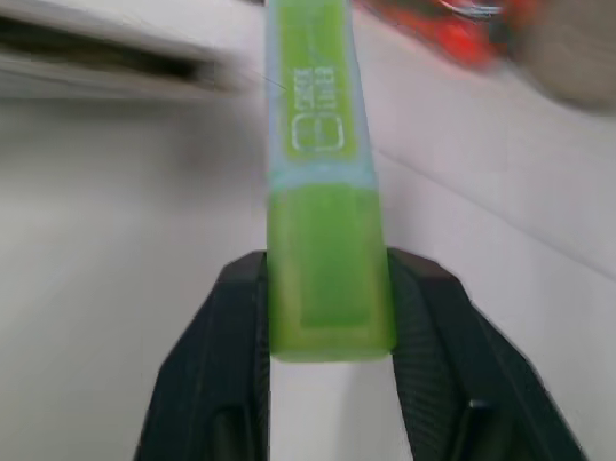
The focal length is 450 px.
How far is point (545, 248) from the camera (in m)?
0.24
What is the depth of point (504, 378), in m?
0.06
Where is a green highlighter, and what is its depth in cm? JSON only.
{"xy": [329, 300], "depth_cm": 8.4}
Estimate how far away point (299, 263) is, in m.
0.09
